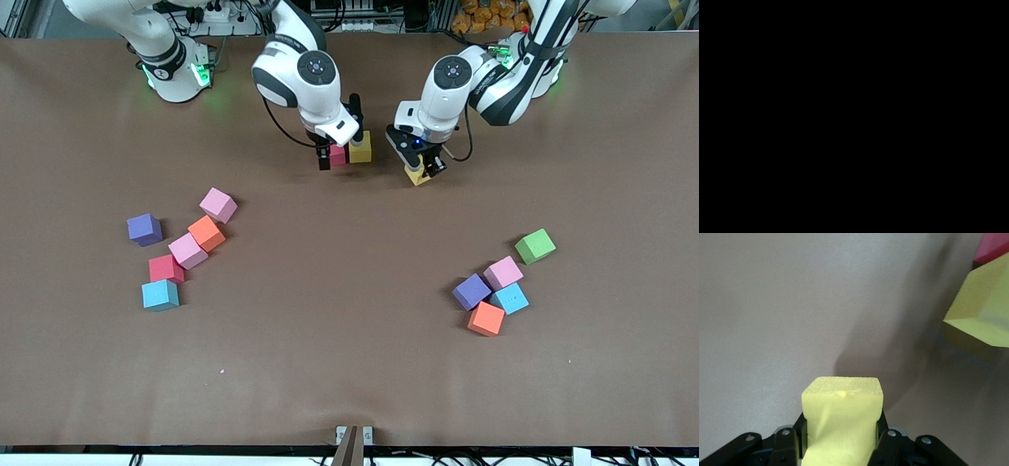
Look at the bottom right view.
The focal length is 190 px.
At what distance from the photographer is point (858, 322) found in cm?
20.6

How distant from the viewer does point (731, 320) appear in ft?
0.675

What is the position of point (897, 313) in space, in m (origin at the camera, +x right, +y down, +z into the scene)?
(0.046, -0.042, 0.205)

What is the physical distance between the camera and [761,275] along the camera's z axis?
0.658 feet

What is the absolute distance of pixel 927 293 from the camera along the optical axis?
0.203 metres

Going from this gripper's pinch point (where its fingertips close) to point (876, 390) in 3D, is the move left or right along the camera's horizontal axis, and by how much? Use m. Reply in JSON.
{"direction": "right", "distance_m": 0.025}

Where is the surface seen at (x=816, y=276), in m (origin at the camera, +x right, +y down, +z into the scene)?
(-0.042, -0.080, 0.201)

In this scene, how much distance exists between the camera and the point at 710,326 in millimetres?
206

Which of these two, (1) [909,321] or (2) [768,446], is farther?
(1) [909,321]

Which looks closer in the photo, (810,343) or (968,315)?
(968,315)

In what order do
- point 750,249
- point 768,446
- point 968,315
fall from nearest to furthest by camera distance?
point 768,446
point 968,315
point 750,249

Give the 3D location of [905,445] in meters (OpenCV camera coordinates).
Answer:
(0.030, 0.056, 0.111)

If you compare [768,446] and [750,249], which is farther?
[750,249]

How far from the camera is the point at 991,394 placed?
0.702ft

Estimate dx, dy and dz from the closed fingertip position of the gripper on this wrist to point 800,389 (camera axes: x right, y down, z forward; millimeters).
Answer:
(-52, -19, 50)

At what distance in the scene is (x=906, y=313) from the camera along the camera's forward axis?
8.07 inches

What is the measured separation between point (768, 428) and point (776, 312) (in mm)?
135

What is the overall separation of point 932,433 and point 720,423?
9.77 inches

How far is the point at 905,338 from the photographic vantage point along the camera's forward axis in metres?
0.208

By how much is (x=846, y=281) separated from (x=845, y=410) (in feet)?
0.448

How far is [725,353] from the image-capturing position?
209mm

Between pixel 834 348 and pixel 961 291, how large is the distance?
0.149 meters

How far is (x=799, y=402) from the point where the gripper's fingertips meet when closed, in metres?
0.075

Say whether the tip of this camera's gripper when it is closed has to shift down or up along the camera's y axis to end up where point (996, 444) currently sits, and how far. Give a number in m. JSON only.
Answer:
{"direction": "down", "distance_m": 0.047}

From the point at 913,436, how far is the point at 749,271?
261 mm

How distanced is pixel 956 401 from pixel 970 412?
2.3 centimetres

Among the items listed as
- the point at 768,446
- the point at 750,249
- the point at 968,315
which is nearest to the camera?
the point at 768,446
